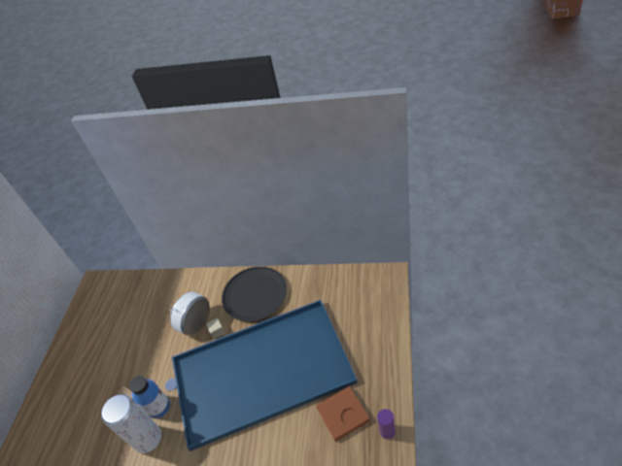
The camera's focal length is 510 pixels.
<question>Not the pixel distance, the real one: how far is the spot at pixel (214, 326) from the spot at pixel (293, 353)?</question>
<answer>17.2 cm</answer>
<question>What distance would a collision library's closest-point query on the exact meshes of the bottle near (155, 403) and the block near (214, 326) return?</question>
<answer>14.0 cm</answer>
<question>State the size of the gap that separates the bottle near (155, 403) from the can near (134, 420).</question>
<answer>1.1 cm</answer>
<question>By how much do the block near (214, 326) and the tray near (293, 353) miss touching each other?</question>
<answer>1.3 cm</answer>
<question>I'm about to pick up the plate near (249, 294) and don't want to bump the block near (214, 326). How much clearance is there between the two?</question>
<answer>2.3 cm</answer>
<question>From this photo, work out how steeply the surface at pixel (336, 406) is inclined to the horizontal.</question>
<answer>0°</answer>
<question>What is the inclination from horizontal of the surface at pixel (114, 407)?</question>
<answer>0°</answer>
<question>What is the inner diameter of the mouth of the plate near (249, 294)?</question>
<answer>13.7 cm</answer>
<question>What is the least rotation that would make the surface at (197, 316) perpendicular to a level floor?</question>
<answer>0°</answer>
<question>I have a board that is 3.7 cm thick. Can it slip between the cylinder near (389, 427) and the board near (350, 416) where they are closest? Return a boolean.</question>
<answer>false</answer>
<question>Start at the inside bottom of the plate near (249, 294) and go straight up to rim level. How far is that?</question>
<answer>0.8 cm</answer>
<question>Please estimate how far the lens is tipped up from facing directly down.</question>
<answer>43°</answer>
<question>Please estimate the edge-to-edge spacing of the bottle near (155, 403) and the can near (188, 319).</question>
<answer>11.4 cm</answer>
